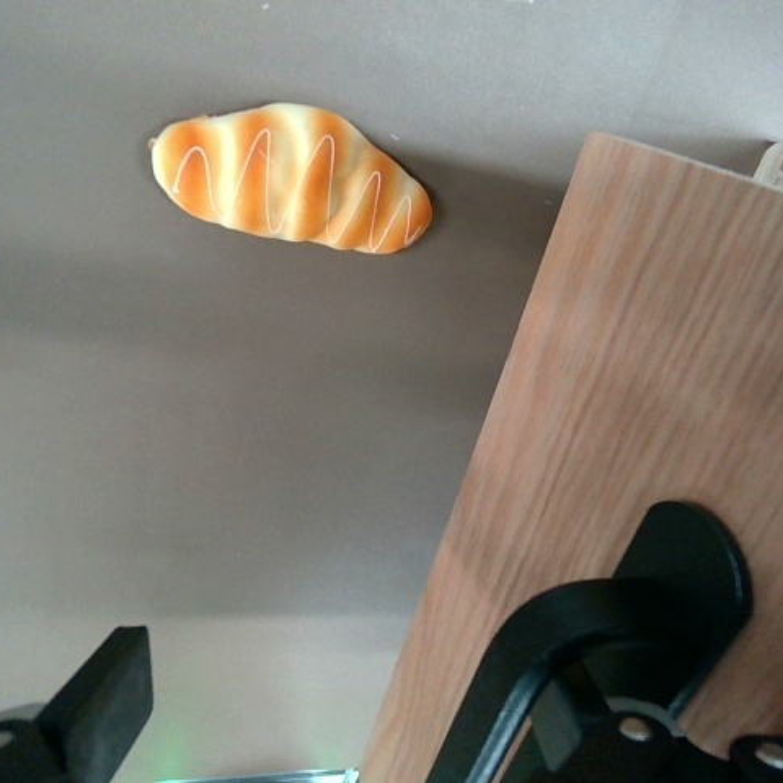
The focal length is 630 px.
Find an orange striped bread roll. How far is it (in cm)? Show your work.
Position in the image: (289, 172)
Edges: (153, 149), (426, 194)
Size in pixels = sqrt((426 - 153)^2 + (194 - 149)^2) = 277 px
Actual size ≈ 12.9 cm
Distance from the camera = focal length * actual size / size in pixels = 630 * 12.9 / 277 = 29.3 cm
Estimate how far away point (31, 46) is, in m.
0.264
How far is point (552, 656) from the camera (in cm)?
12.6
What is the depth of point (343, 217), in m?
0.300
